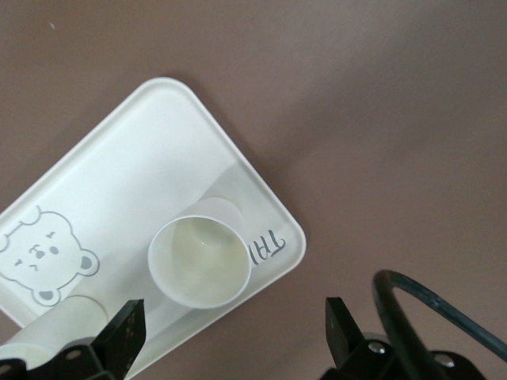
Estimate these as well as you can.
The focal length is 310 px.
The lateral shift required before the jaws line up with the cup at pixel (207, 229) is 0.035 m to the left.
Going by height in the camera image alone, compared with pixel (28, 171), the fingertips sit lower.
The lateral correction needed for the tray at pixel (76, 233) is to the left.
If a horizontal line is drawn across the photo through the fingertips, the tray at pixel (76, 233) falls above it.
